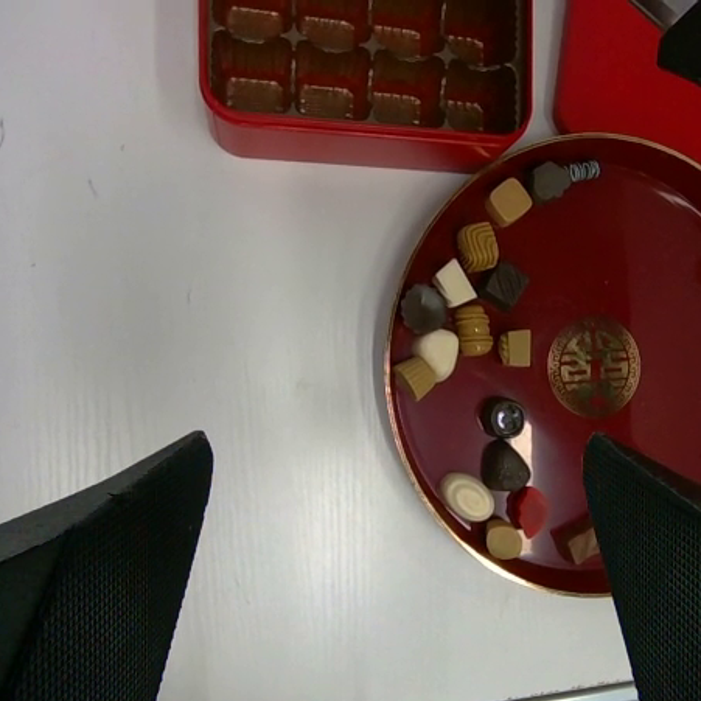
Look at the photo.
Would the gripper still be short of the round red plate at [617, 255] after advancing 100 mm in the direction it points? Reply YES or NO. YES
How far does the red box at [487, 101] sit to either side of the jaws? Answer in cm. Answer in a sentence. To be in line with the red box at [487, 101], the fingertips should slide 5.5 cm right.
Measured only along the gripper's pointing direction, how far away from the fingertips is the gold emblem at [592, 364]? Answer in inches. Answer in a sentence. The approach-axis offset between the TCP and the gold emblem at [592, 364] is 7.5 in.
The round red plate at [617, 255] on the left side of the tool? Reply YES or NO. NO
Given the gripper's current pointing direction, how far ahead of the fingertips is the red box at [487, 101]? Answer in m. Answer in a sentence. Only counting the approach direction, the red box at [487, 101] is forward of the fingertip plane by 0.300 m.
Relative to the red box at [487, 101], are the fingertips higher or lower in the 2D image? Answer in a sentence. In the 2D image, the fingertips appear lower than the red box at [487, 101].
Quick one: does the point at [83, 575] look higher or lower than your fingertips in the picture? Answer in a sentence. The point at [83, 575] is lower in the picture.
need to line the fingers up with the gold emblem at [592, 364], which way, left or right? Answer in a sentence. With the gripper as reference, the gold emblem at [592, 364] sits to the right.
